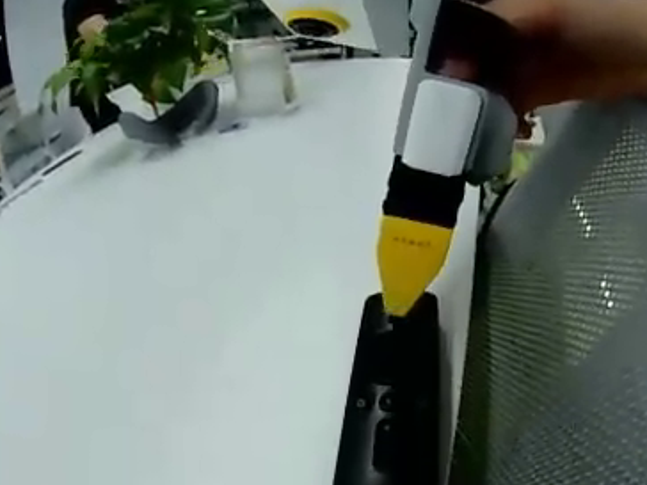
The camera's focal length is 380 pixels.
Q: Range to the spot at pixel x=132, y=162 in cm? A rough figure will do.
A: 54 cm
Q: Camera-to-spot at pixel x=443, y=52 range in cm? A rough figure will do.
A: 11 cm
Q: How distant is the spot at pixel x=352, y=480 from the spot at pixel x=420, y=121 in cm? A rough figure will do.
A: 12 cm
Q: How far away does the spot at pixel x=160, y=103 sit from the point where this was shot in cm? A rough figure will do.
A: 60 cm
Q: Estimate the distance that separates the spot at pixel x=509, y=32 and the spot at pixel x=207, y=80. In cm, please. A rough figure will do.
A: 60 cm
